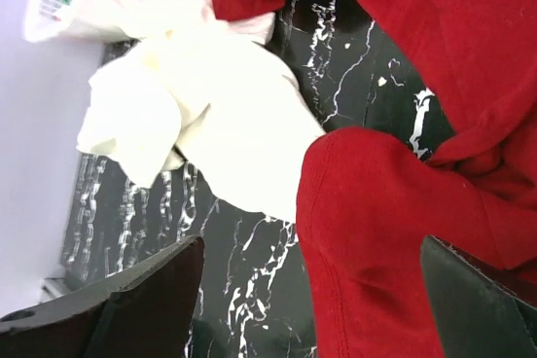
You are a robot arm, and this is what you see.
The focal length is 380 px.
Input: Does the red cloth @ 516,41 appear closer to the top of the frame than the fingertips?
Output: yes
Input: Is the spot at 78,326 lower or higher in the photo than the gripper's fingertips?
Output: lower
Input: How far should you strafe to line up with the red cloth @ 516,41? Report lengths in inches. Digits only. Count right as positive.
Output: 3.8
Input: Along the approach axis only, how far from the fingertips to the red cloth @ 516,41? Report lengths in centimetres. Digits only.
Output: 8.6
